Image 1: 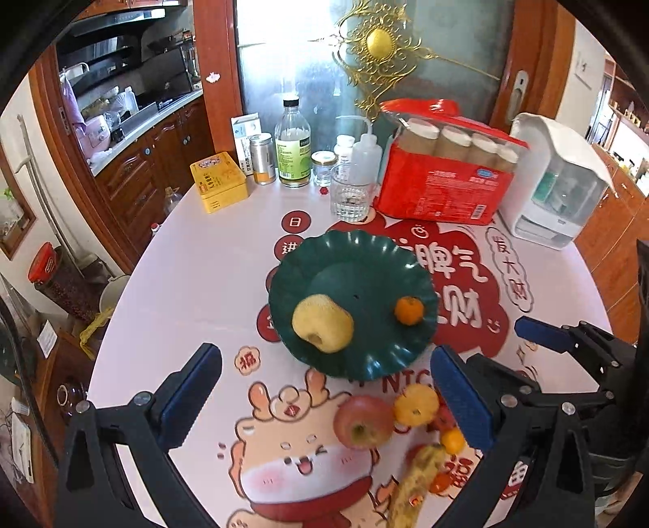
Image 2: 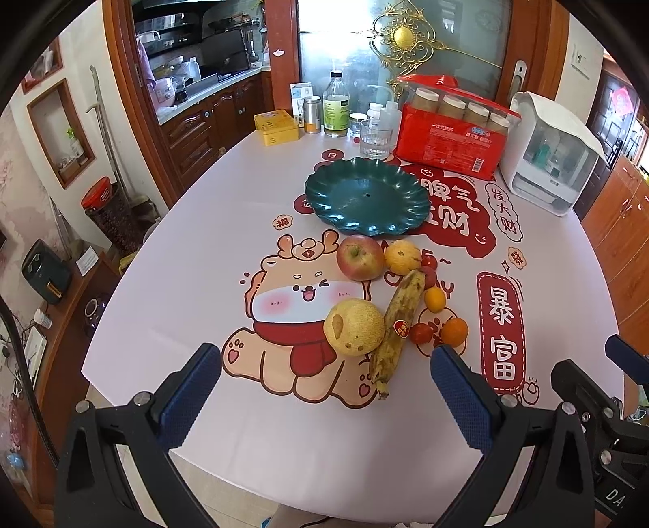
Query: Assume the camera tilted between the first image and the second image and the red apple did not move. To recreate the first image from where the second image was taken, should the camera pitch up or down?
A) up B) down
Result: A
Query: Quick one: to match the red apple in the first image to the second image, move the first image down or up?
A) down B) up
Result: B
